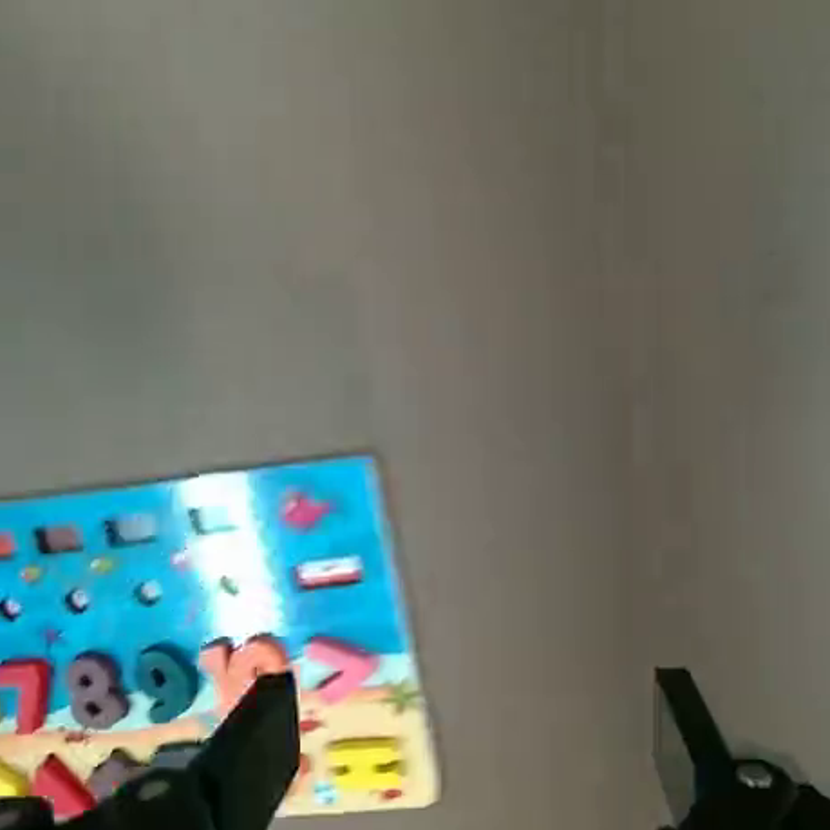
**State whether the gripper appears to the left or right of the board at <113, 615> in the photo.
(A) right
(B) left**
A

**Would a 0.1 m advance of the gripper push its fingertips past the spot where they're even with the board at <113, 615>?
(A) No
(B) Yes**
A

